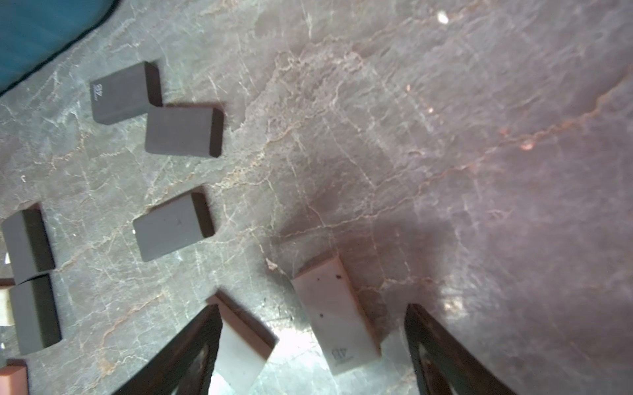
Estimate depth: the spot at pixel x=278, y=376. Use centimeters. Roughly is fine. 12
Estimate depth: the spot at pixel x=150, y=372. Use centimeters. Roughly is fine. 6
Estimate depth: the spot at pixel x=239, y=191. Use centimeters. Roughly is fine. 13
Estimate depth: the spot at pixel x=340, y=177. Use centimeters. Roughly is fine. 11
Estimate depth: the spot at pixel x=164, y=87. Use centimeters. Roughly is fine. 14
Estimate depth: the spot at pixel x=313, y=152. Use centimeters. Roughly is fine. 12
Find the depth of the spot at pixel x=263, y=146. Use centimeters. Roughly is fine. 12
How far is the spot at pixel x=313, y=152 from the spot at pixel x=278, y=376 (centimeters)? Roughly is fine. 11
